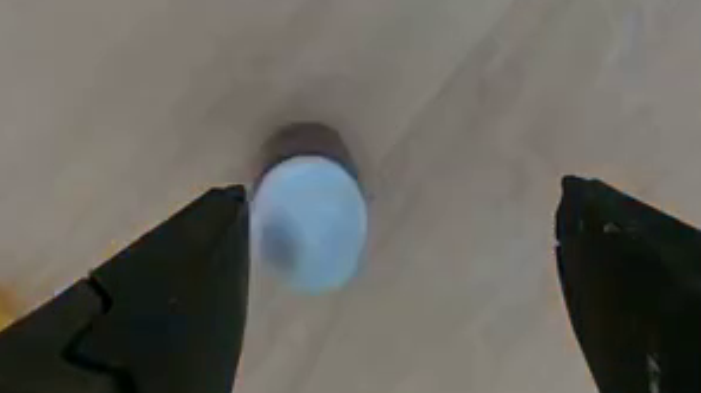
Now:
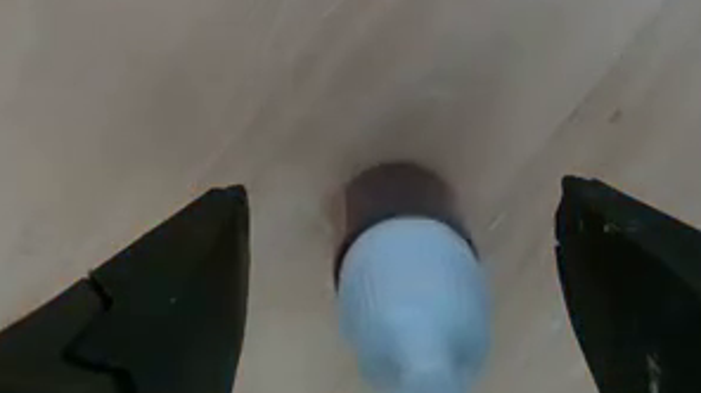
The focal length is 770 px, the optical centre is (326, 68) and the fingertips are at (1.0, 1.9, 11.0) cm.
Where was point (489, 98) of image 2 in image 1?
[380, 73]
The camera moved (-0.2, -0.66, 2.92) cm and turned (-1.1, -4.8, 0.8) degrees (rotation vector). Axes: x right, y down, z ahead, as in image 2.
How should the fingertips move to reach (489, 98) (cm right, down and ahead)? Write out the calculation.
In image 1: (380, 73)
Lens distortion: small
With the camera's turn undone = (380, 73) rotated by (1.1, 4.8, -0.8) degrees = (445, 57)
Parallax in x = 445 − 489 = -44 px
Pixels from centre = 445 − 326 = 119 px
Depth = (focal length × move right − pixels from centre × move ahead) ÷ parallax = (770 × (-0.2) − 119 × 2.92) ÷ (-44) = (-154 − 347.48) ÷ (-44) = -501.48 ÷ (-44) = 11.4 cm
Right of the camera = (x − centre x) × depth ÷ focal length = (489 − 326) × 11.4 ÷ 770 = 2.4 cm
Down from the camera = (y − centre y) × depth ÷ focal length = (98 − 68) × 11.4 ÷ 770 = 0.4 cm
Offset = (right, down, depth) − fingertips = (2.4, 0.4, 11.4) − (1.0, 1.9, 11.0) = (1.4, -1.5, 0.4) cm
Between the fingers? maybe
